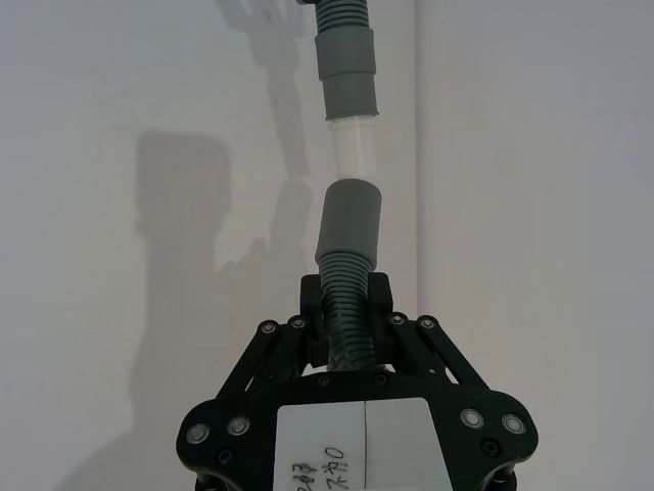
How far does the point at x=270, y=250 lie from the point of view of this shot in inches?

8.7

distance from camera to the point at x=79, y=136 in inches?

6.7

Judging from the image, how far is the point at x=247, y=419 from the point at x=336, y=228 in inches?

3.4

I need the depth offset of the point at x=420, y=150 relative to the point at x=247, y=419, please. [inches]

8.8

how about the point at x=187, y=142, is it farther than 3.3 inches from the camera

Yes

What's the camera's distance to the point at x=434, y=376 in inches?

4.7

Depth reading at the point at x=336, y=228 in inches?

6.5

